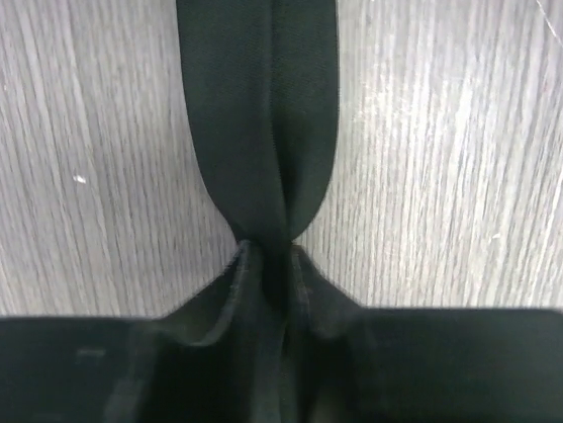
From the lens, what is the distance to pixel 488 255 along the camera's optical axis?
149 mm

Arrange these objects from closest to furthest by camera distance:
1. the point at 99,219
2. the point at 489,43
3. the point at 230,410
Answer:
the point at 230,410 → the point at 489,43 → the point at 99,219

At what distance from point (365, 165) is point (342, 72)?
3.3 cm

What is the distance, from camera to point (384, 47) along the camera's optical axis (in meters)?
0.126

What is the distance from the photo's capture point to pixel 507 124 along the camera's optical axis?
0.133m

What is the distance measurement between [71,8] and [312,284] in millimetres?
116

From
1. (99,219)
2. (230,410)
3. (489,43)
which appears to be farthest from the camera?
(99,219)

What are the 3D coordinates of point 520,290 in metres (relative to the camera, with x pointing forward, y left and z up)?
(0.154, -0.093, -0.031)

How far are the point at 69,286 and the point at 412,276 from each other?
13.7 centimetres

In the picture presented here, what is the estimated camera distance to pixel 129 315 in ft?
0.539

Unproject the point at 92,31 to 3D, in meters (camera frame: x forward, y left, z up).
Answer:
(0.127, 0.062, 0.059)

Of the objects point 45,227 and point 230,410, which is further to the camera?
point 45,227

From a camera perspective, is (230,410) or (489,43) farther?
(489,43)

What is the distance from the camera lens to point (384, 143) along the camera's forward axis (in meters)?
0.136

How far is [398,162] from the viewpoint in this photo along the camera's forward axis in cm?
13.8

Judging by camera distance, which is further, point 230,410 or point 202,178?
point 202,178

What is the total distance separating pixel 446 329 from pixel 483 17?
12.3 centimetres

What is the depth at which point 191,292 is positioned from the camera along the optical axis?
0.523 ft

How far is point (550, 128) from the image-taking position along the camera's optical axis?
0.132m

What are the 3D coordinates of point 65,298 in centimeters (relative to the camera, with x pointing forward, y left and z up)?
(16.3, 8.9, -3.6)

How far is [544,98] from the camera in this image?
0.129m

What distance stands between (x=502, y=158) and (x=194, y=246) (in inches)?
4.56
